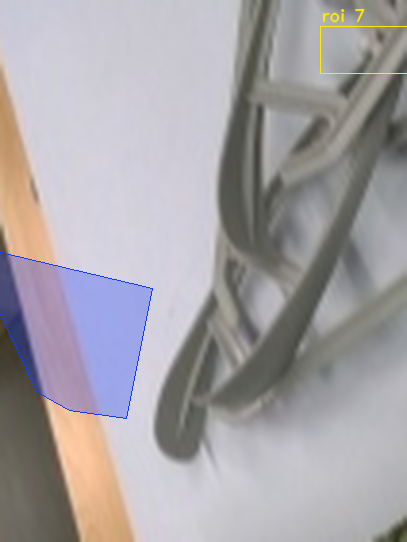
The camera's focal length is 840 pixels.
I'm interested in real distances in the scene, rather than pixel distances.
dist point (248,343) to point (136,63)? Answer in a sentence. distance from point (248,343) to point (136,63) is roughly 19.4 cm
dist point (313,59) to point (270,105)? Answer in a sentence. A string stretched from point (313,59) to point (270,105) would measure 3.0 cm.
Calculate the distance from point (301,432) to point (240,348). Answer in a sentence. Measured in 3D, the distance from point (301,432) to point (240,348) is 5.1 cm.
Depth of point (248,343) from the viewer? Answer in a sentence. Point (248,343) is at a depth of 39.7 cm.
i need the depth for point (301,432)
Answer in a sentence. The picture puts point (301,432) at a depth of 36.5 cm.
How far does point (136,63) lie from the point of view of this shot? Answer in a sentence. The depth of point (136,63) is 49.5 cm.
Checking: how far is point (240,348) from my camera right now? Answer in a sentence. From the lens, point (240,348) is about 39.2 cm away.
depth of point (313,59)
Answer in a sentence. Along the camera's viewing axis, point (313,59) is 37.5 cm out.
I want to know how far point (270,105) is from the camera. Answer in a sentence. Seen from the camera, point (270,105) lies at a depth of 36.8 cm.
